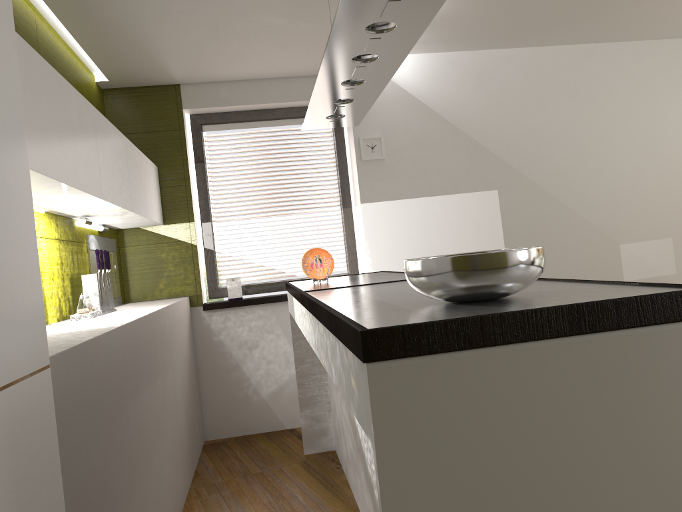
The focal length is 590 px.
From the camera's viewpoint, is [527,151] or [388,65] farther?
[527,151]

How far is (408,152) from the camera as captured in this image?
4535 millimetres

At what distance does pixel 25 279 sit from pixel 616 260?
176 inches

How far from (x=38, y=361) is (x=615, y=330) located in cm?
126

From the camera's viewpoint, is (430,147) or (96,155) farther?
(430,147)

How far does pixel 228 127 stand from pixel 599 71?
301 centimetres

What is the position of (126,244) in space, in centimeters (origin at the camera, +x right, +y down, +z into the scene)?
(-158, -9, 435)

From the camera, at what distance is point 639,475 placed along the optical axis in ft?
3.37

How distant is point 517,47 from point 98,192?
3.48 metres

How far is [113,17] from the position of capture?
10.4 ft

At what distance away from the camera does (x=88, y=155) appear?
2532mm

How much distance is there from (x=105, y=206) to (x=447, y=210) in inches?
102

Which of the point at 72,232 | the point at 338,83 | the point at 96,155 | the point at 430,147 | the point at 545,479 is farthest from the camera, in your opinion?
the point at 430,147

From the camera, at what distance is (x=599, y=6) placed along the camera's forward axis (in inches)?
157

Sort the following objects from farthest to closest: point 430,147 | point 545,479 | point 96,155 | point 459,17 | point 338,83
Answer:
point 430,147
point 459,17
point 96,155
point 338,83
point 545,479

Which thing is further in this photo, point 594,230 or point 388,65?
point 594,230

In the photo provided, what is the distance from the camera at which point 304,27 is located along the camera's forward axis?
3.58 metres

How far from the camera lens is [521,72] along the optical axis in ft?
15.3

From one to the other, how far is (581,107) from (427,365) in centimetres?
437

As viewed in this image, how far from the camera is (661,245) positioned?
481cm

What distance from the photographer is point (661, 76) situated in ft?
15.9

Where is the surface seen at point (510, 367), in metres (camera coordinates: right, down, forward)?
(0.29, 0.19, 1.00)

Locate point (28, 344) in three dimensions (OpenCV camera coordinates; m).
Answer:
(-0.72, 0.20, 1.36)
